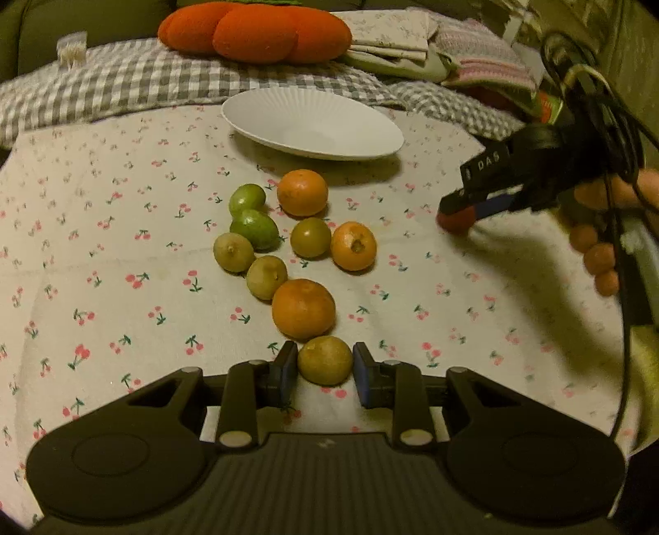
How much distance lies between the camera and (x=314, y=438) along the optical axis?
6.1 cm

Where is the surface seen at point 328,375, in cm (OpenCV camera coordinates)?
(0.2, 4.8, 14.4)

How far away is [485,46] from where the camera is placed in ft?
1.816

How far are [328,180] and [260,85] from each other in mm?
236

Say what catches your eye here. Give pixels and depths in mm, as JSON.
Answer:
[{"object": "cherry-print cloth", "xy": [123, 255], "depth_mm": 188}, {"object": "grey checked blanket", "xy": [123, 82], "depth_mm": 308}, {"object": "white ribbed plate", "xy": [312, 123], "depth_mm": 367}, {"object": "big orange pumpkin-shaped cushion", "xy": [255, 30], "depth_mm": 329}]

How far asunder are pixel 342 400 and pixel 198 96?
425 mm

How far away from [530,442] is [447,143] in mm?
500

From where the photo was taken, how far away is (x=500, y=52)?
556 mm

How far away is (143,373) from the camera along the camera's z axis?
0.142m

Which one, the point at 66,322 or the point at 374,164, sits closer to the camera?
the point at 66,322

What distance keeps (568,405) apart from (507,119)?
2.424 ft

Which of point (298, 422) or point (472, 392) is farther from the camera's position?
point (298, 422)

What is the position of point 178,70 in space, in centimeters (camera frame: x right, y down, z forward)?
(-21.9, -30.8, 34.3)

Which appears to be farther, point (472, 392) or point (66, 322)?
point (66, 322)

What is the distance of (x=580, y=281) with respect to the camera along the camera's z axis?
0.284m

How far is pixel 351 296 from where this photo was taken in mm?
205

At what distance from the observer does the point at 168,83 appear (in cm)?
33.6

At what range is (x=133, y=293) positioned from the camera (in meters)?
0.172
